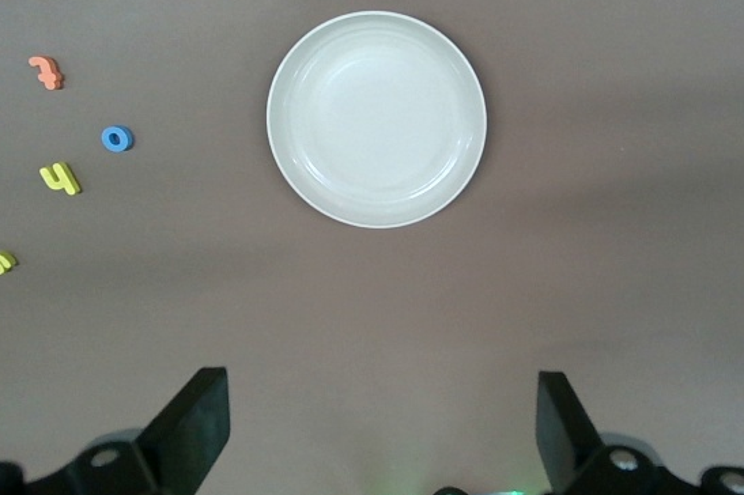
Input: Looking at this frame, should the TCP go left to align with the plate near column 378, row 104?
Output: Yep.
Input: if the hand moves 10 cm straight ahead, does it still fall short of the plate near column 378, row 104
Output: Yep.
